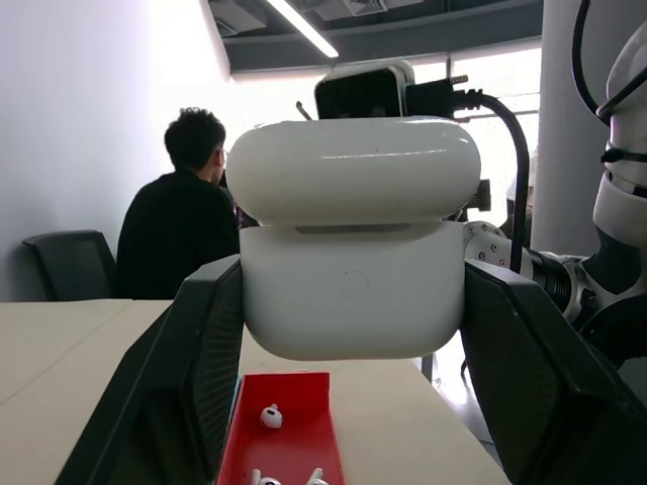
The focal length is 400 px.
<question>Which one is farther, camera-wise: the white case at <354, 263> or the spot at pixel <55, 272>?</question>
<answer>the spot at pixel <55, 272></answer>
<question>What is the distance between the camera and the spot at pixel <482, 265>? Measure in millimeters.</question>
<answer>about 91 millimeters</answer>
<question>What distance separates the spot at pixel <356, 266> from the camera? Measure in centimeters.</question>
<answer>about 8.5 centimeters</answer>
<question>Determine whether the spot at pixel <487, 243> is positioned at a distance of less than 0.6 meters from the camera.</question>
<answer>yes</answer>
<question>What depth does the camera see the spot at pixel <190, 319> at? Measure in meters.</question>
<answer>about 0.068 meters</answer>
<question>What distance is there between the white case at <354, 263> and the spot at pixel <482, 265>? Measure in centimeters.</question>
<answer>about 3.1 centimeters</answer>
